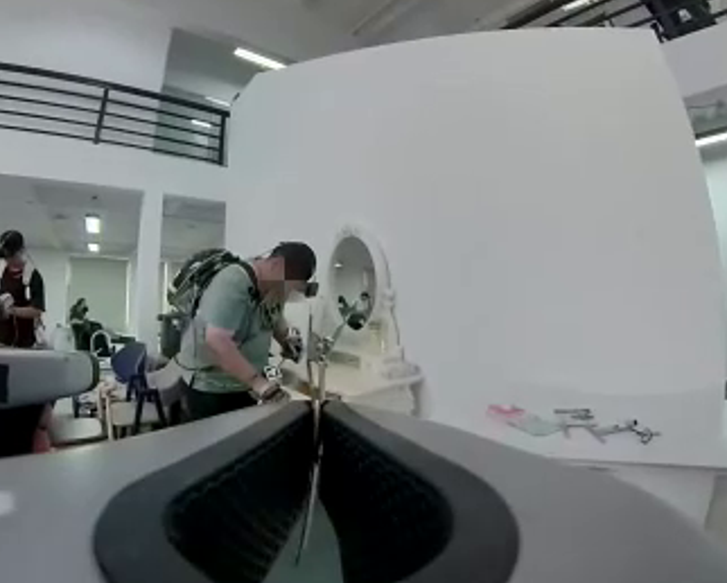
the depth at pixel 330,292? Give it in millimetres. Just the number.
2099

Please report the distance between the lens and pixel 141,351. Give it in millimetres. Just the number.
2140

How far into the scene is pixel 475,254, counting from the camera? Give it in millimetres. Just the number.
1437

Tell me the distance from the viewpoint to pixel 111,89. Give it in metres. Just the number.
2.74

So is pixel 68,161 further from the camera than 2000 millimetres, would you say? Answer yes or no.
yes

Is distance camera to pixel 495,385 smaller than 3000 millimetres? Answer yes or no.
yes

